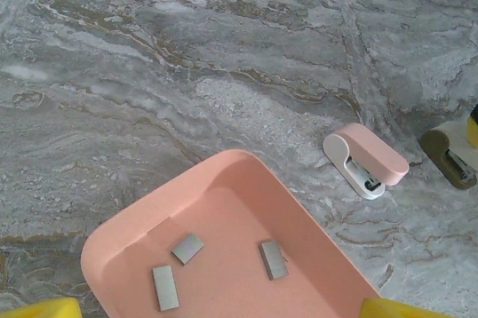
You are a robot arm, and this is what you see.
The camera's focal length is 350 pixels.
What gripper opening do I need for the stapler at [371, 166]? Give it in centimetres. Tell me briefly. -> roughly 4.2 centimetres
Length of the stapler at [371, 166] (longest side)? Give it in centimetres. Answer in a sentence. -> My estimate is 6.0 centimetres.
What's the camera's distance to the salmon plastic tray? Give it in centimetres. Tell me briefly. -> About 26.1 centimetres from the camera.
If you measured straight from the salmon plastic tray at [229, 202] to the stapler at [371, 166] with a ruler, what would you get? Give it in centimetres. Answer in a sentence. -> It's about 11.9 centimetres.
